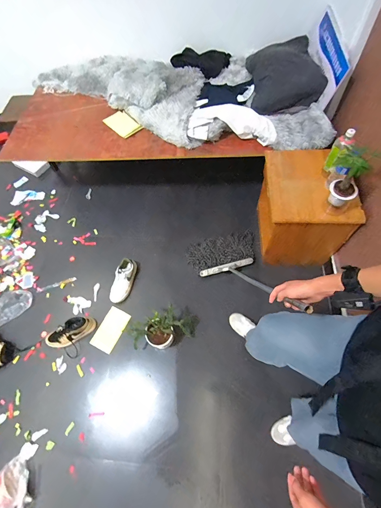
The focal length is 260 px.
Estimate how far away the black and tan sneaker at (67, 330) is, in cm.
138.3
